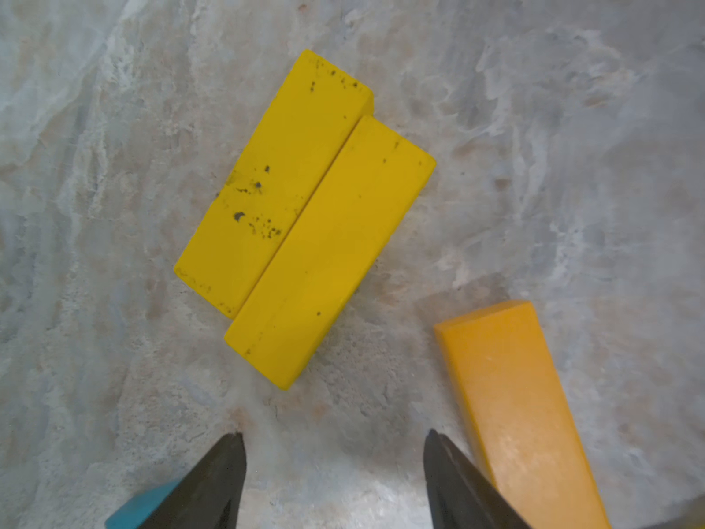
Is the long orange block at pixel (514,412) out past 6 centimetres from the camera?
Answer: yes
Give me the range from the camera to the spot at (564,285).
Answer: 10.4 centimetres
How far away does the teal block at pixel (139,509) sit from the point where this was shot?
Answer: 10.2 centimetres
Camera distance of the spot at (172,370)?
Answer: 11.2 centimetres
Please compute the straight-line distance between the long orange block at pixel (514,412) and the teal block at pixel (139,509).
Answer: 13.7 centimetres
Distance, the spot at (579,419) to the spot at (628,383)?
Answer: 1.9 centimetres
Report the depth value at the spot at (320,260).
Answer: 9.5 centimetres
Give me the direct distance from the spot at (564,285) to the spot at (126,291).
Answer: 16.4 centimetres
